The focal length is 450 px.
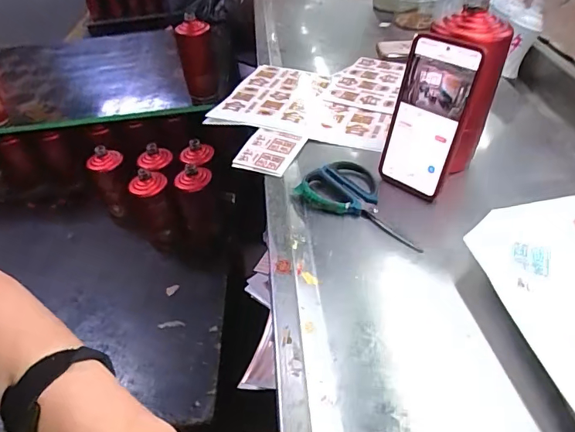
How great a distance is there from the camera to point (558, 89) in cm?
74.8

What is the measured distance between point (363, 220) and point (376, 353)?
16.8cm

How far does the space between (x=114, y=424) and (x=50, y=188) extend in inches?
45.56

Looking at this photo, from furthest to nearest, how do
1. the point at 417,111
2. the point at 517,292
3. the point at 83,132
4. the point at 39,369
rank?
the point at 83,132
the point at 417,111
the point at 517,292
the point at 39,369

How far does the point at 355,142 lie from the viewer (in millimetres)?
636

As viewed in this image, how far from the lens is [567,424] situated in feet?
1.163

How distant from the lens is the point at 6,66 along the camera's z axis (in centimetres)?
134.0

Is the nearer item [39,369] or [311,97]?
[39,369]

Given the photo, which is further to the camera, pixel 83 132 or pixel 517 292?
pixel 83 132

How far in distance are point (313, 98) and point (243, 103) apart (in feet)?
0.382

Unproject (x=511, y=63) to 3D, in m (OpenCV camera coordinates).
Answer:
(0.395, -0.268, 0.799)

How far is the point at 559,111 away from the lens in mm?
735

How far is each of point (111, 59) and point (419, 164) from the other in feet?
3.919

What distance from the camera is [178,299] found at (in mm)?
935

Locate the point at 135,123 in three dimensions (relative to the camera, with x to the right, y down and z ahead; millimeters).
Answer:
(-382, -232, 1133)

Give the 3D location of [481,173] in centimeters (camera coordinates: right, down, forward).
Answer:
(27.8, -6.0, 64.8)

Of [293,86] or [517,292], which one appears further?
[293,86]

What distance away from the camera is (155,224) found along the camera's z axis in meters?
1.000

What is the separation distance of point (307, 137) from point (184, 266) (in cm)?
50.2

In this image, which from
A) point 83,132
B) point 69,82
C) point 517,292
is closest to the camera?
point 517,292

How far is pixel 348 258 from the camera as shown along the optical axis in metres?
0.468

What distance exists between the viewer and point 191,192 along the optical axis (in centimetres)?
94.2

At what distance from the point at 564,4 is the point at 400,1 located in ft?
1.257
